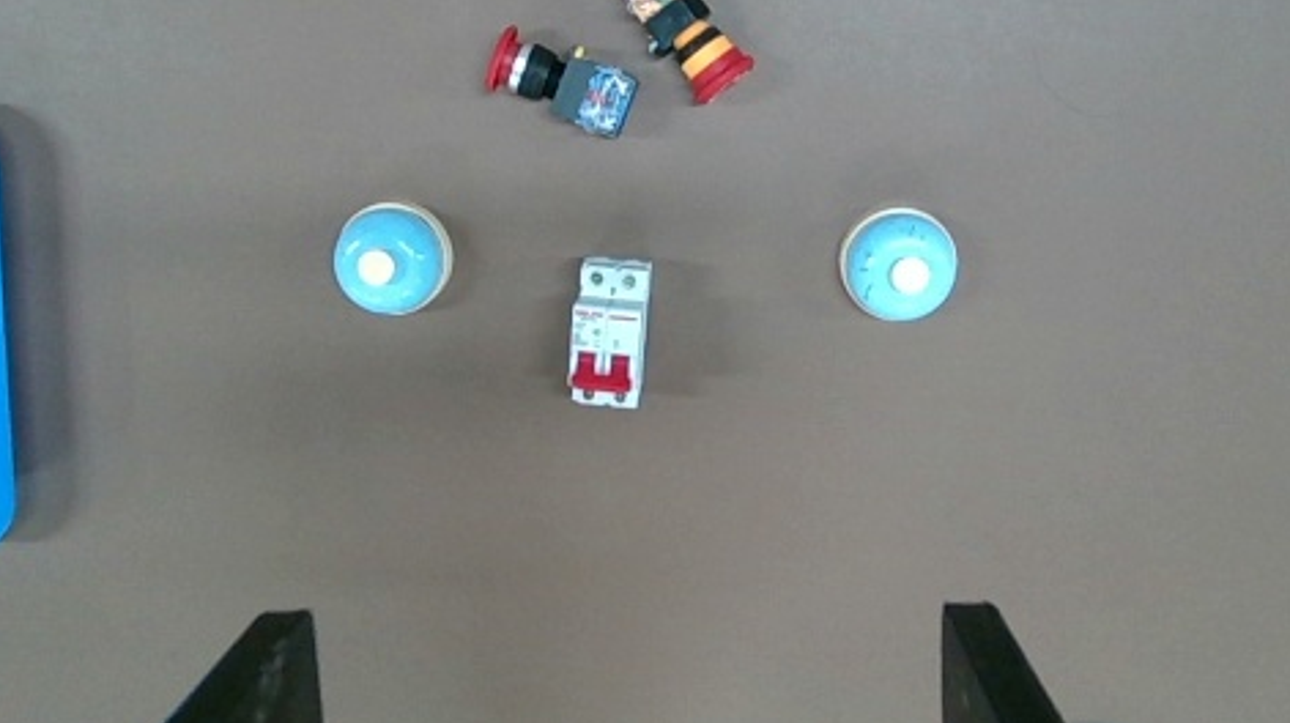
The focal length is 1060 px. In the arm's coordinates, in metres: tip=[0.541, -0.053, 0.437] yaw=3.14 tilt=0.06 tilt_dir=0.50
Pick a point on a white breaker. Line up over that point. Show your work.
White breaker: at (612, 310)
Going straight down, the gripper lands at: (713, 232)
Gap right in the image ≈ -0.051 m
Gap up in the image ≈ -0.031 m
Image right, in the arm's axes = (cos(yaw), sin(yaw)) = (cos(3.14), sin(3.14)) = (-1.000, 0.002)
Image up, in the arm's axes = (-sin(yaw), cos(yaw)) = (-0.002, -1.000)
Move = gap right × image right + gap up × image up = -0.051 × (-1.000, 0.002) + (-0.031) × (-0.002, -1.000) = (0.051, 0.031) m
Target = tip + move = (0.541, -0.053) + (0.051, 0.031) = (0.592, -0.022) m
Distance to move = √(0.051² + 0.031²) = 0.060 m
Lined up already (within 0.02 m)? 0.060 ≥ 0.02, so no
